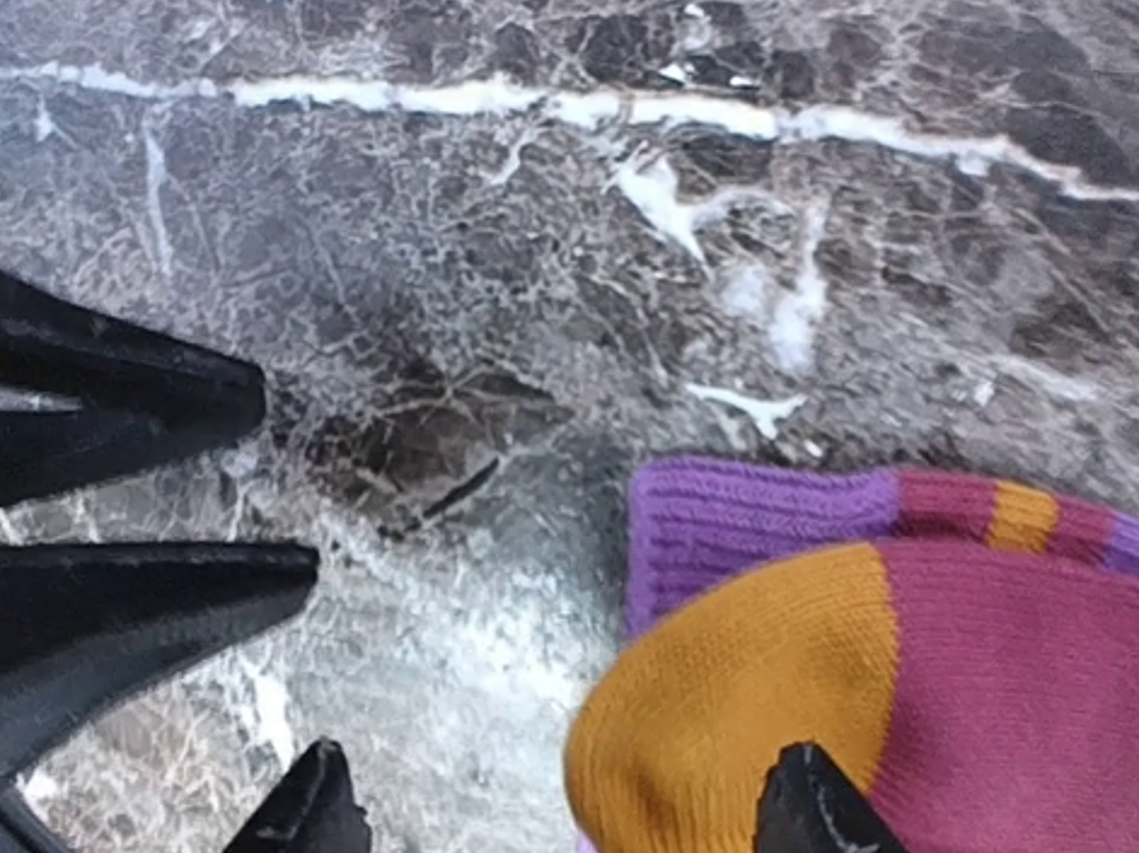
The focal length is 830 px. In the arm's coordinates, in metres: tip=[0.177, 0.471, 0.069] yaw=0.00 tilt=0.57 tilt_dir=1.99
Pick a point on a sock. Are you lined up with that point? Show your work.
Sock: at (1108, 752)
Going straight down, the gripper lands at: (617, 713)
Gap right in the picture ≈ 0.075 m
Gap up in the picture ≈ -0.011 m
Picture right, in the arm's axes = (cos(yaw), sin(yaw)) = (cos(0.00), sin(0.00)) = (1.000, 0.000)
Picture up, in the arm's axes = (-sin(yaw), cos(yaw)) = (0.000, 1.000)
Move = gap right * picture right + gap up * picture up = 0.075 * (1.000, 0.000) + (-0.011) * (0.000, 1.000) = (0.075, -0.011) m
New position = tip + move = (0.177, 0.471) + (0.075, -0.011) = (0.252, 0.460) m
Distance to move = sqrt(0.075^2 + (-0.011)^2) = 0.076 m
Lined up (within 0.02 m)? 0.076 >= 0.02, so no
